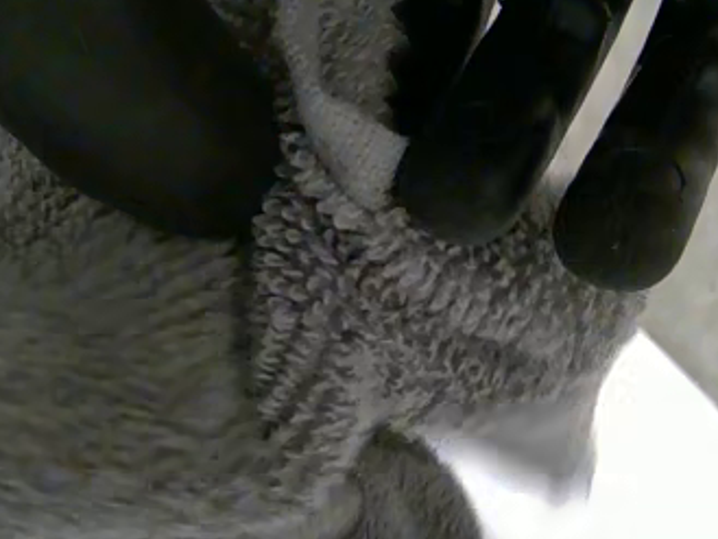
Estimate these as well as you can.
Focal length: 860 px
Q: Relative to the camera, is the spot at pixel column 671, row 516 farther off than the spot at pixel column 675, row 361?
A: No.
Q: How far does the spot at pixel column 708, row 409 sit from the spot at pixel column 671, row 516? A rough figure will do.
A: Going straight from the spot at pixel column 671, row 516 to the spot at pixel column 708, row 409 covers 6 inches.
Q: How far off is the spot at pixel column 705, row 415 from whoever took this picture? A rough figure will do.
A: The distance from the camera to the spot at pixel column 705, row 415 is 22 inches.
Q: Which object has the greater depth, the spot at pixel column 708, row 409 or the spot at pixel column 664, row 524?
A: Between the spot at pixel column 664, row 524 and the spot at pixel column 708, row 409, the one that lies farther from the camera is the spot at pixel column 708, row 409.
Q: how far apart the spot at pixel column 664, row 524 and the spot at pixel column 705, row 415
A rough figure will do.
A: The spot at pixel column 664, row 524 and the spot at pixel column 705, row 415 sit about 6 inches from each other.
